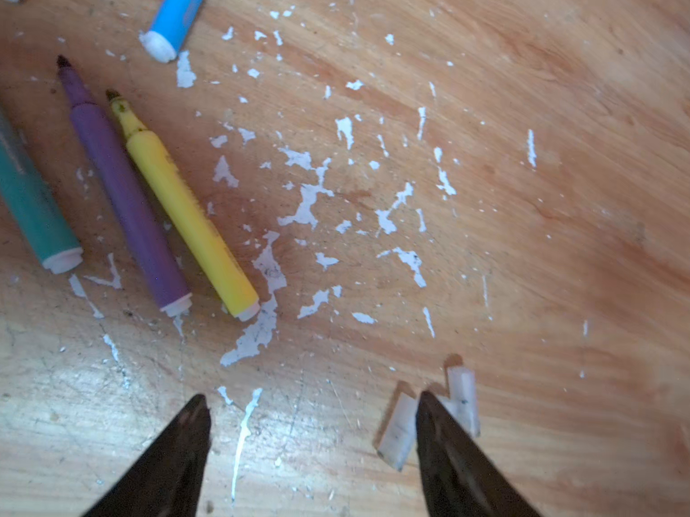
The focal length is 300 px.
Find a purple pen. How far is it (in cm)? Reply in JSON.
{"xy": [94, 126], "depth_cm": 13.8}
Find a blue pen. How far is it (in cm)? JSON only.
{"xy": [163, 40], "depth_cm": 15.1}
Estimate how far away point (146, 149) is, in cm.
14.3
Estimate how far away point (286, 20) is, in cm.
18.5
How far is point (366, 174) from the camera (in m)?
0.193
